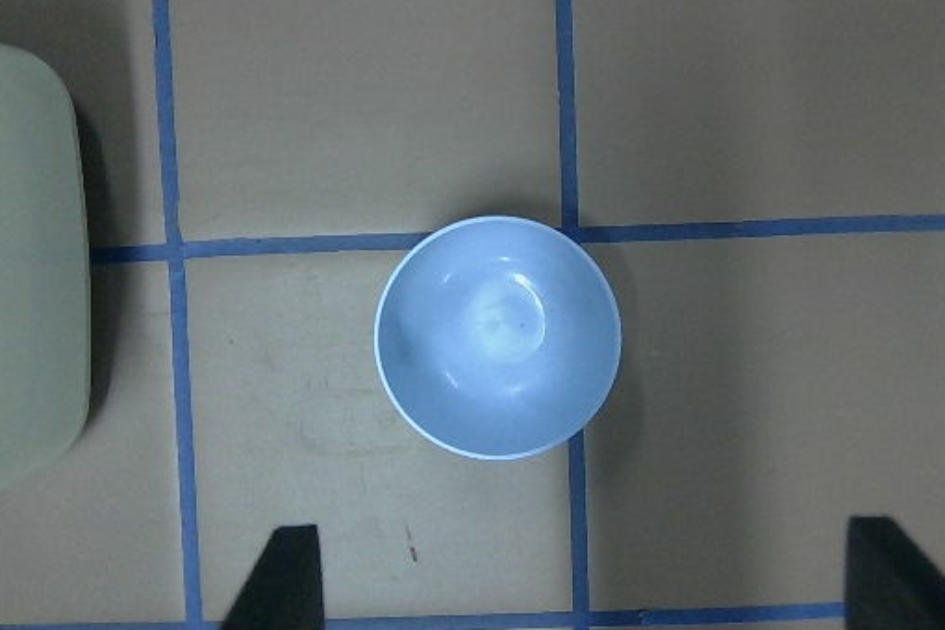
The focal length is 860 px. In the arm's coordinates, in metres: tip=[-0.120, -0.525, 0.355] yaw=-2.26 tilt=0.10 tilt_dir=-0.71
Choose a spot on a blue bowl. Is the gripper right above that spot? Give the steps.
Blue bowl: pixel (495, 325)
Going straight down, the gripper lands at: (535, 316)
Gap right in the picture ≈ -0.025 m
Gap up in the picture ≈ -0.005 m
Picture right, in the arm's axes = (cos(yaw), sin(yaw)) = (cos(-2.26), sin(-2.26)) = (-0.636, -0.772)
Picture up, in the arm's axes = (-sin(yaw), cos(yaw)) = (0.772, -0.636)
Move = gap right × picture right + gap up × picture up = -0.025 × (-0.636, -0.772) + (-0.005) × (0.772, -0.636) = (0.012, 0.022) m
Goal = tip + move = (-0.120, -0.525) + (0.012, 0.022) = (-0.108, -0.503) m
Length of the move = √(0.012² + 0.022²) = 0.025 m
Lined up (within 0.02 m)? 0.025 ≥ 0.02, so no
